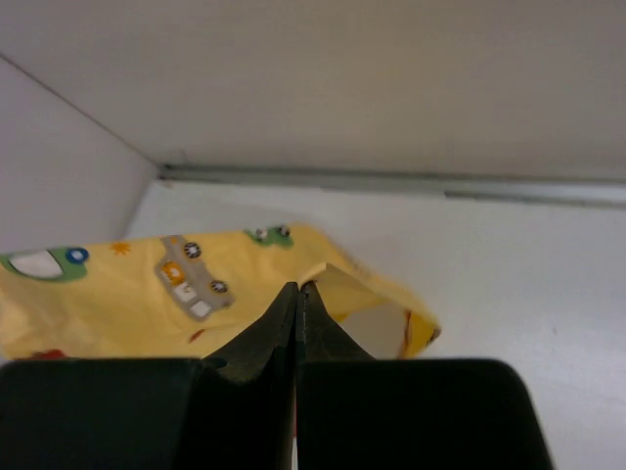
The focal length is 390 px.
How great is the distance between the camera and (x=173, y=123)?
63.1 cm

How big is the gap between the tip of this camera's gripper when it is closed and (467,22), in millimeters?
286

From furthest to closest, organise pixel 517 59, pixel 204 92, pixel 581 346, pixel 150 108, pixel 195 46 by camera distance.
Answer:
pixel 150 108 → pixel 204 92 → pixel 195 46 → pixel 581 346 → pixel 517 59

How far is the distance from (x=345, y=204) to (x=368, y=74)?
0.690 ft

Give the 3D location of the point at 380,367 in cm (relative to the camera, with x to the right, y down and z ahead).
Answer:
(0.6, 1.1, 3.3)

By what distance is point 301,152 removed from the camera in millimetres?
591

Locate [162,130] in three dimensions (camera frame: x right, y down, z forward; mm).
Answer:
(-264, -186, 667)

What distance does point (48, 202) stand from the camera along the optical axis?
65.0cm

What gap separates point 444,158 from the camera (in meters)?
0.493

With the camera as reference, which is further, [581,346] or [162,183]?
[162,183]

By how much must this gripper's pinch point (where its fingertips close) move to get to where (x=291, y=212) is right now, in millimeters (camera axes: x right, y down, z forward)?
(-31, -58, 462)

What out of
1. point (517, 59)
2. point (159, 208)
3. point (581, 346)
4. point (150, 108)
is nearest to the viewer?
point (517, 59)

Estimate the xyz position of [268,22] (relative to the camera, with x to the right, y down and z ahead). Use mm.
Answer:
(-45, -211, 375)

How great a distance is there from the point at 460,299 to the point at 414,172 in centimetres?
19.2

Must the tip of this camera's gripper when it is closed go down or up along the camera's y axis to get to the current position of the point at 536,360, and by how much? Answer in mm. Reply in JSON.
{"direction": "down", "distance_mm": 105}

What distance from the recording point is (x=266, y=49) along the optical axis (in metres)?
0.411

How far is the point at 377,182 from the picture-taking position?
56.6cm

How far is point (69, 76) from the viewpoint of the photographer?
1.927 feet

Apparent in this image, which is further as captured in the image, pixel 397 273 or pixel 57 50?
pixel 57 50

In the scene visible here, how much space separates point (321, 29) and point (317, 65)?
0.047m

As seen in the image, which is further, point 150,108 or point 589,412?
point 150,108

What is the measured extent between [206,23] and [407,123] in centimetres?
24.6

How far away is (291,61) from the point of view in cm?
41.7

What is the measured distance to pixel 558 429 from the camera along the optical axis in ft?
1.174

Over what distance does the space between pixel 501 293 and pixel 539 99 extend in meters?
0.205

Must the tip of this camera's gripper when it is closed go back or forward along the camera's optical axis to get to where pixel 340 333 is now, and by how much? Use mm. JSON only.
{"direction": "back", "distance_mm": 57}

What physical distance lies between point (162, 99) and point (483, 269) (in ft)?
1.646
